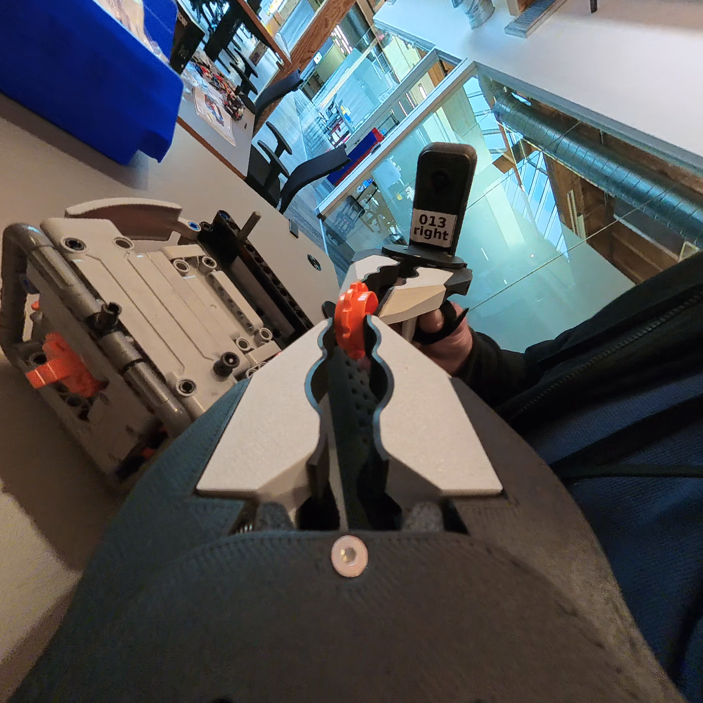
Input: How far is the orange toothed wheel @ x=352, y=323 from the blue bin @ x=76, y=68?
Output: About 11.5 in.
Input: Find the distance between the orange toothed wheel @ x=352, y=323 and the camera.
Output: The depth is 5.4 in.
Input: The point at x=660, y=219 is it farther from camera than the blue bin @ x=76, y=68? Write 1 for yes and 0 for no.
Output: 1
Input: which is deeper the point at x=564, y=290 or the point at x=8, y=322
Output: The point at x=564, y=290 sits farther back.
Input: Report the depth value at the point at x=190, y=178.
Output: The point at x=190, y=178 sits about 14.2 in away.
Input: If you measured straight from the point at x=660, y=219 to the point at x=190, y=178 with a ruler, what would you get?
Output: Close to 127.3 in.
